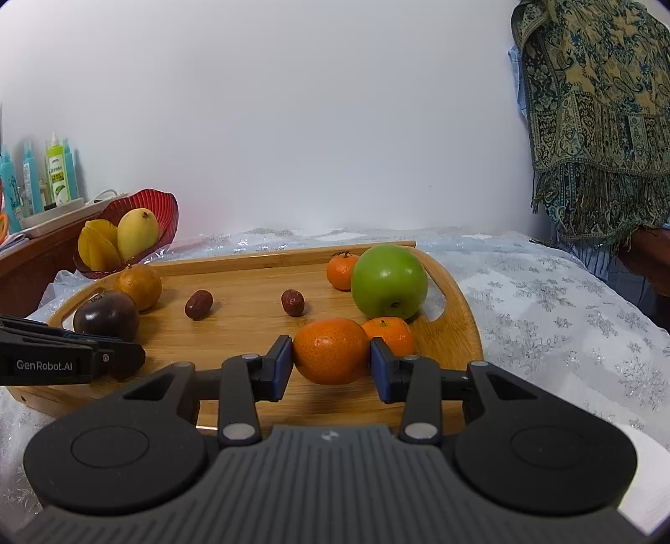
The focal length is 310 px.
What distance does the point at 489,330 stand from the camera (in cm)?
22.2

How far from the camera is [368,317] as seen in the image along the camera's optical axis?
0.230 meters

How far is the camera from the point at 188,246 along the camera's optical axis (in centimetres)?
54.6

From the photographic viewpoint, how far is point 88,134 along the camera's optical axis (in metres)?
0.591

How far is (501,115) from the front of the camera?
0.512m

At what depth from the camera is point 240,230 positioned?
663mm

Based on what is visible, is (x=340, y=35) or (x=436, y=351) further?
(x=340, y=35)

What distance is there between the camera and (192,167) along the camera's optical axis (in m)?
0.616

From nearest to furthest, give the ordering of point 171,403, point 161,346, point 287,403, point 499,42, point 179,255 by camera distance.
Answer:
point 171,403 → point 287,403 → point 161,346 → point 179,255 → point 499,42

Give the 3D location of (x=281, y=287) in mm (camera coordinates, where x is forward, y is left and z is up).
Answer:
(308, 51, -20)

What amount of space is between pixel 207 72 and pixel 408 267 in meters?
0.613

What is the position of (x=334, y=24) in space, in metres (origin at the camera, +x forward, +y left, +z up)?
(0.476, -0.004, 0.477)

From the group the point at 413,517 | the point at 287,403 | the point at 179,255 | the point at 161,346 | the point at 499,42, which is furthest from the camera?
the point at 499,42

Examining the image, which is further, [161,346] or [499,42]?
[499,42]

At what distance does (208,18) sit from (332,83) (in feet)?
1.096

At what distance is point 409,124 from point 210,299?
1.605 feet

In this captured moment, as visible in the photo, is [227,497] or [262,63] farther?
[262,63]

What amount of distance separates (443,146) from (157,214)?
0.549 m

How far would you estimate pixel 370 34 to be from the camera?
0.480 meters

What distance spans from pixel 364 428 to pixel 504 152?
65.4cm

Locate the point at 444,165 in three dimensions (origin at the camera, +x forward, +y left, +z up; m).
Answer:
(0.570, -0.223, 0.203)

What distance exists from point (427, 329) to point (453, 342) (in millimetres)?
32

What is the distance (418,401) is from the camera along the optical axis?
70 millimetres
